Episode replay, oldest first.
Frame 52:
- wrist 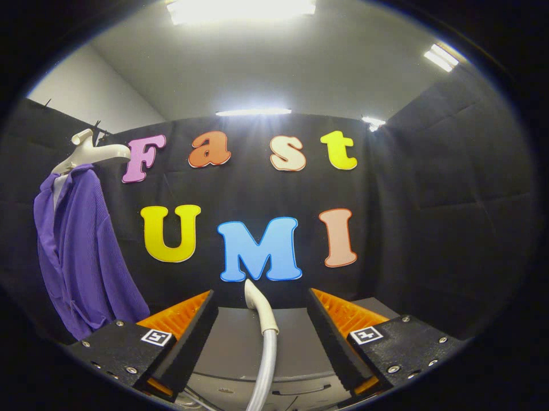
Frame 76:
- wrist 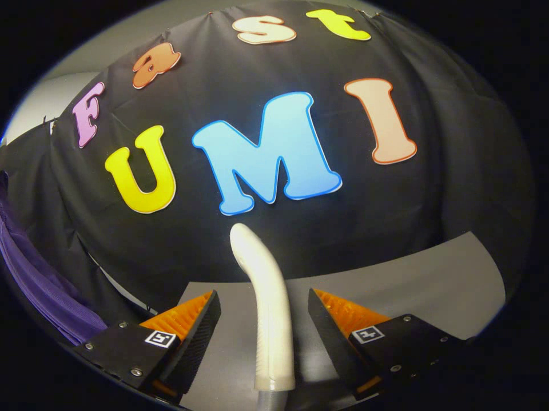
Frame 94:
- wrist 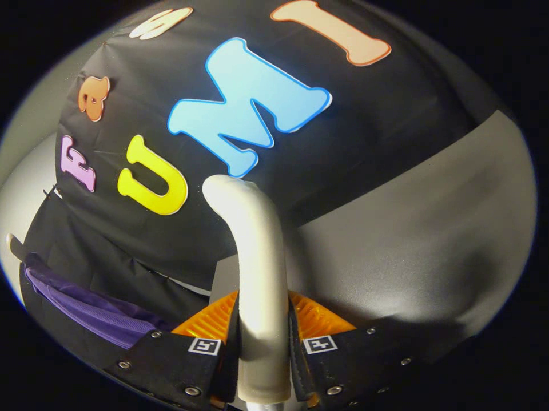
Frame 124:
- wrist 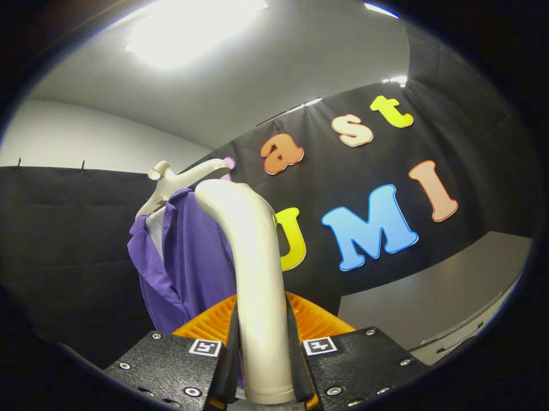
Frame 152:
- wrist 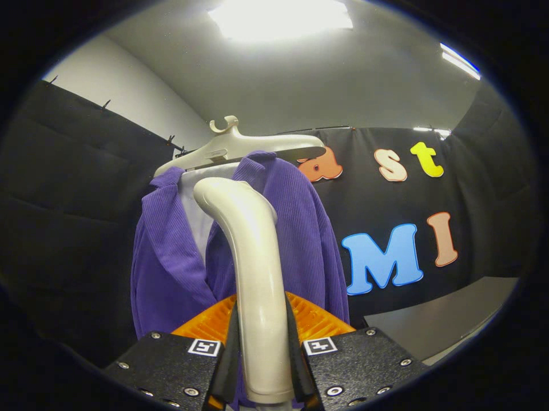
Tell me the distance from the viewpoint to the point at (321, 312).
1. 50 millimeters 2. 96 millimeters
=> 2. 96 millimeters
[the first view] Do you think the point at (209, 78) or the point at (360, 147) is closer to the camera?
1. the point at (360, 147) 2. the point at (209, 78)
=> 1. the point at (360, 147)
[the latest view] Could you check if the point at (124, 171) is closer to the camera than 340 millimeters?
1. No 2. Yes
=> 1. No
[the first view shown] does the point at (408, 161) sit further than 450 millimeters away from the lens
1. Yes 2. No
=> 1. Yes
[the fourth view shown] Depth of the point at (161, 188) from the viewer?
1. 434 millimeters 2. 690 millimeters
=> 1. 434 millimeters
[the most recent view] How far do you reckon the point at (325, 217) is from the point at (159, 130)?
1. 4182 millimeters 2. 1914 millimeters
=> 2. 1914 millimeters
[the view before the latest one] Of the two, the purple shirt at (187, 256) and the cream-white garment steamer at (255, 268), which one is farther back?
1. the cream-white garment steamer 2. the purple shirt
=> 2. the purple shirt
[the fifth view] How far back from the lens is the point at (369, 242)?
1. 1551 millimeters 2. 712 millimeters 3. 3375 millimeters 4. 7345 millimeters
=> 2. 712 millimeters
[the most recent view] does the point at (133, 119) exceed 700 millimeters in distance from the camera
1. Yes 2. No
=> 1. Yes
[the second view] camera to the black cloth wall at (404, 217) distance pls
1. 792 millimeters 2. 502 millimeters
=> 2. 502 millimeters
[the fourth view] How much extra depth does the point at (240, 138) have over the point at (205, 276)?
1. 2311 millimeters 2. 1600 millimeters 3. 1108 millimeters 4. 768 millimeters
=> 4. 768 millimeters
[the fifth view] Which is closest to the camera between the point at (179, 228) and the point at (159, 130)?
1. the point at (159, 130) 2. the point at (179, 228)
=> 2. the point at (179, 228)
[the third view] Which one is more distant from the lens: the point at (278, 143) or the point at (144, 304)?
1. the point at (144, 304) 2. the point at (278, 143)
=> 1. the point at (144, 304)
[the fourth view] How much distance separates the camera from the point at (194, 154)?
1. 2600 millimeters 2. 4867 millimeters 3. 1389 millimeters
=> 1. 2600 millimeters
